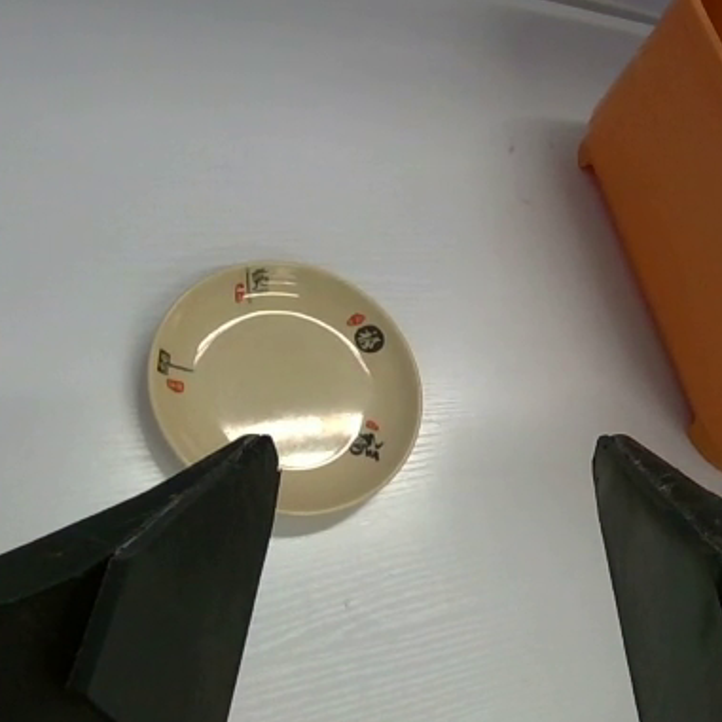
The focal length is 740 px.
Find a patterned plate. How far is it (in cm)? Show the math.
Pixel: (273, 347)
Edge pixels: (165, 320), (411, 446)
Apparent span = √((411 − 165)² + (446 − 320)²) = 276 px
Real span ≈ 14.6 cm
Depth = focal length × real span / apparent span = 740 × 14.6 / 276 = 39.1 cm
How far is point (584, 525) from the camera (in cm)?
46.4
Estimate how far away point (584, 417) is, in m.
0.504
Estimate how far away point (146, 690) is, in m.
0.087
